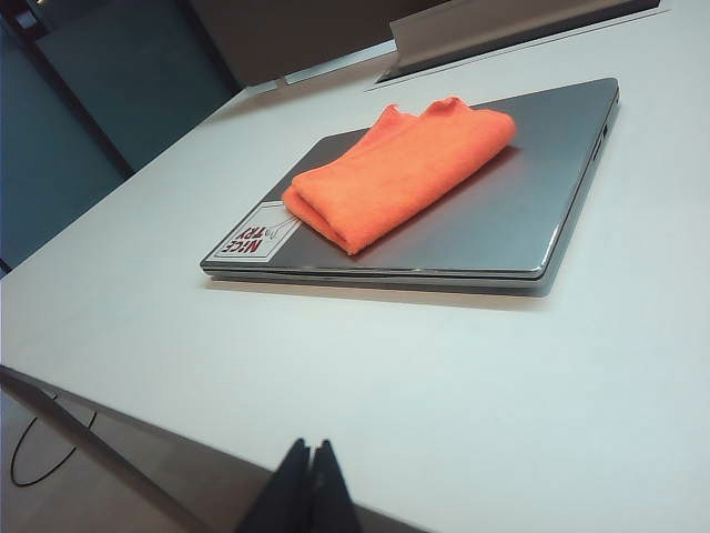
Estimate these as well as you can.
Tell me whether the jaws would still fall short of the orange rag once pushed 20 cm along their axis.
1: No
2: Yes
2
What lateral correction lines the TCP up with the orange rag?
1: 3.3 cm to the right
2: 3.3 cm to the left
1
